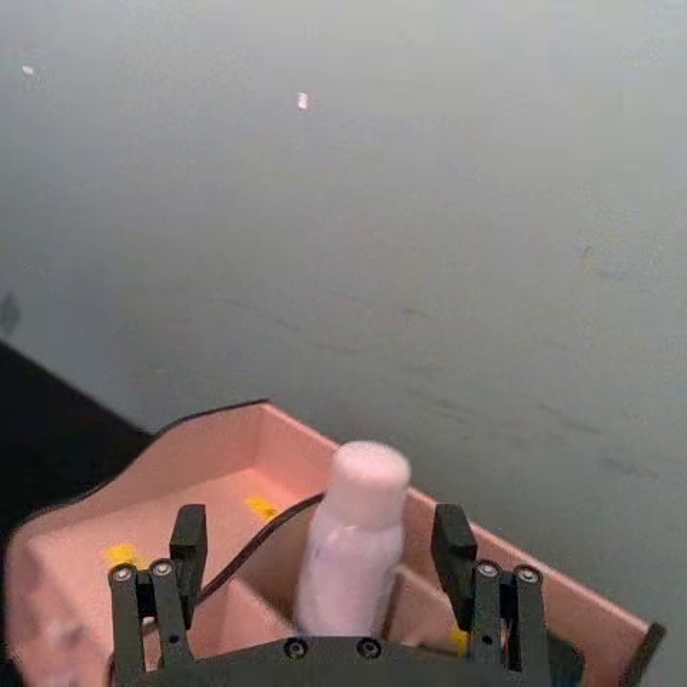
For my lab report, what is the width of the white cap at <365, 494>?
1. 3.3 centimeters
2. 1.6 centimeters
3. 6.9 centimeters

1

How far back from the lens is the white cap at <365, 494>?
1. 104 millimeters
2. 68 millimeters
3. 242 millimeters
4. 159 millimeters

3

